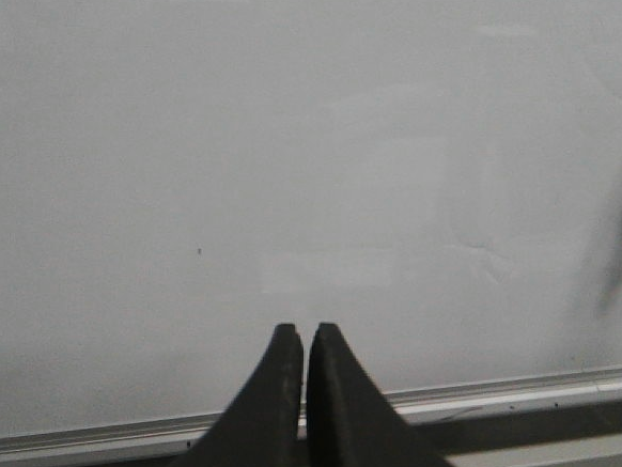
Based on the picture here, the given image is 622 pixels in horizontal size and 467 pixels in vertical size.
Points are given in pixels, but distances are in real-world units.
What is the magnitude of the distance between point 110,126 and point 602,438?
0.305 metres

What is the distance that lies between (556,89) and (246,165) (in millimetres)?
133

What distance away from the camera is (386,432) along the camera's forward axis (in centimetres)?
7.5

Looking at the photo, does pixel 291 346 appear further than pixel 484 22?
No

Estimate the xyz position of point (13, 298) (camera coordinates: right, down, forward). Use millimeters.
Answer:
(-121, 26, 217)

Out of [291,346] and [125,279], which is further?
[125,279]

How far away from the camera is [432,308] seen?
250 mm

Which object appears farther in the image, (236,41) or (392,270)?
(392,270)

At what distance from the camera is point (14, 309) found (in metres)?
0.219

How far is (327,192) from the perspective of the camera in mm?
221

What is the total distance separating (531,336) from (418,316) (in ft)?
0.201

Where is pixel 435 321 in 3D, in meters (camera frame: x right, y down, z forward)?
(0.059, 0.041, 0.253)

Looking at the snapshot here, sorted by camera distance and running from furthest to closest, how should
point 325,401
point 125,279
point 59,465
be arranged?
1. point 59,465
2. point 125,279
3. point 325,401

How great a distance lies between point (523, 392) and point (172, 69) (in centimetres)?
23.0

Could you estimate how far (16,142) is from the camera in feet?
0.640

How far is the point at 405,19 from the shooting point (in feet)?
0.660

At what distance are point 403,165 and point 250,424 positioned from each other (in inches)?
6.45

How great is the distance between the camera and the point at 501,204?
236 millimetres

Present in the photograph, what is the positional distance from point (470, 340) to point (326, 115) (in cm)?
13.2

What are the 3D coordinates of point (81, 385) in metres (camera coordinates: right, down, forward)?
(-0.101, 0.067, 0.237)

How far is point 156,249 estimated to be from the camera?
21.8 cm

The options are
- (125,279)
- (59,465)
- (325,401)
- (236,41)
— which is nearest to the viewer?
(325,401)

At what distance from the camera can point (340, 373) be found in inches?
3.57
